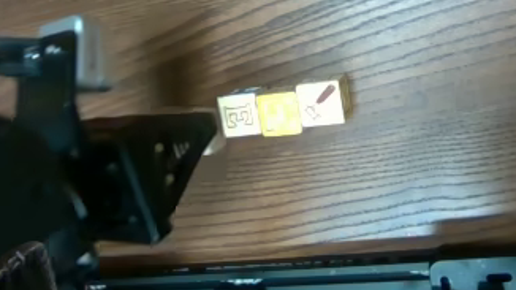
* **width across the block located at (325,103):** 34 millimeters
